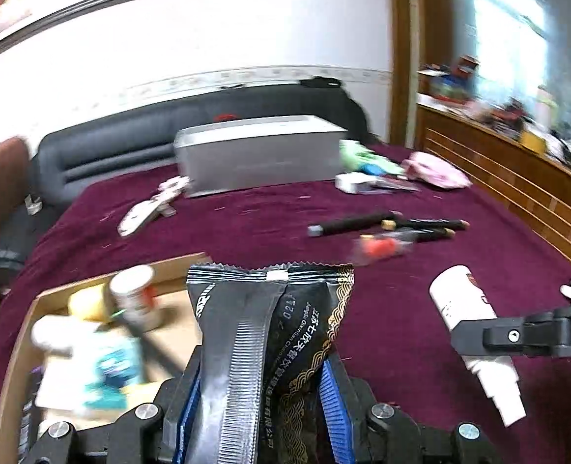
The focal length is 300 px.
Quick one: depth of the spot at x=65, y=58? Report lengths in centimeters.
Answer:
Somewhere near 115.8cm.
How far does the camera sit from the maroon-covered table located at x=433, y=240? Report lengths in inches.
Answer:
The maroon-covered table located at x=433, y=240 sits about 15.6in away.
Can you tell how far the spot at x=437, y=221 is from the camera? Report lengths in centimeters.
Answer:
It's roughly 41.9cm from the lens.
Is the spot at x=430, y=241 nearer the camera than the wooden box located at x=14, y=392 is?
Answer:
no
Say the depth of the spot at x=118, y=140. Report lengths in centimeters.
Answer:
Depth: 127.5cm.
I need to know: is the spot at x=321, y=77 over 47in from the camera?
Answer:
yes
